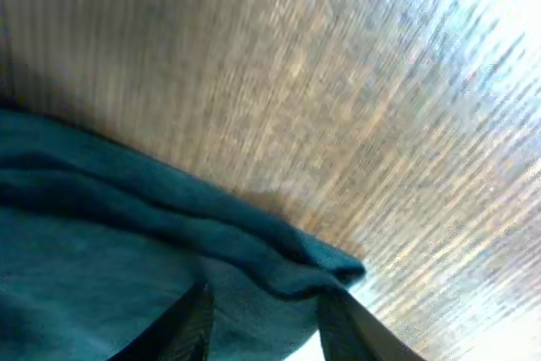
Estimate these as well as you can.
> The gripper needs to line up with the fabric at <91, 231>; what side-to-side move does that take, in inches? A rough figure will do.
Around 2 in to the left.
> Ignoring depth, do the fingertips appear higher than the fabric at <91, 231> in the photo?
No.
